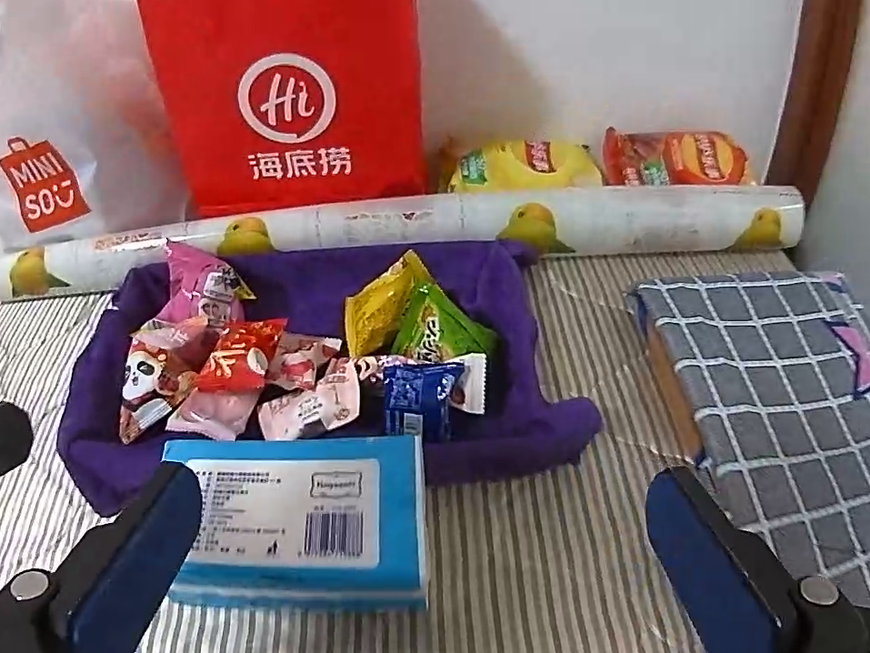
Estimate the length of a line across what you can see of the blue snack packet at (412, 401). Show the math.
True span ~ 4.2 cm
Edge pixels: (383, 402), (449, 401)
Apparent span = sqrt((449 - 383)**2 + (402 - 401)**2) = 66 px
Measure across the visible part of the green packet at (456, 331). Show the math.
True span ~ 7.0 cm
Edge pixels: (404, 313), (496, 346)
Apparent span = sqrt((496 - 404)**2 + (346 - 313)**2) = 98 px
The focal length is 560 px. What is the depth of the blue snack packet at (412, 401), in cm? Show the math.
Distance from the camera = focal length * true span / apparent span = 560 * 4.2 / 66 = 35.6 cm
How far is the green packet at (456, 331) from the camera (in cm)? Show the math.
Distance from the camera = focal length * true span / apparent span = 560 * 7.0 / 98 = 40.0 cm
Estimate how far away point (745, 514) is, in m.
0.274
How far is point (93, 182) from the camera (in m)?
0.441
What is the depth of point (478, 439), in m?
0.349
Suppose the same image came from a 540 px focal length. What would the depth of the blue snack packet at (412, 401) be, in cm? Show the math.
Distance from the camera = focal length * true span / apparent span = 540 * 4.2 / 66 = 34.4 cm
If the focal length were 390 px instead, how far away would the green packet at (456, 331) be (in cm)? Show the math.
Distance from the camera = focal length * true span / apparent span = 390 * 7.0 / 98 = 27.9 cm
